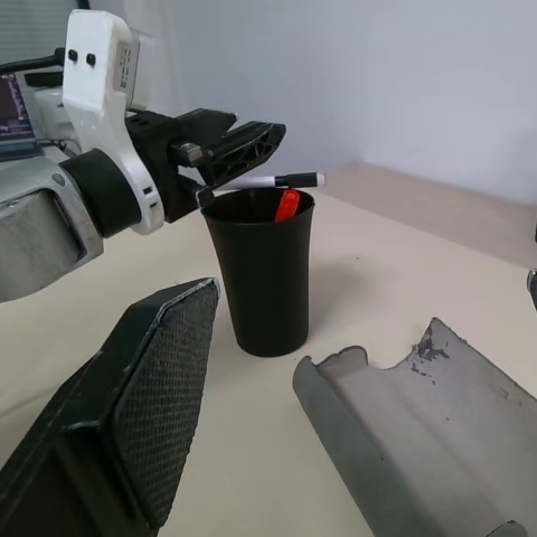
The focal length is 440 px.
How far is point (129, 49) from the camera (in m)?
0.218
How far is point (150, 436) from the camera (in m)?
0.066
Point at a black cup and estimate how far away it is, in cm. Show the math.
Pixel: (239, 212)
Opposite edges: (258, 189), (258, 355)
Size in the image = 355 - 189 = 166 px
True size: about 12.3 cm
Depth = focal length * true size / size in the image = 440 * 12.3 / 166 = 32.6 cm
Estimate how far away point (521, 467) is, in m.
0.234
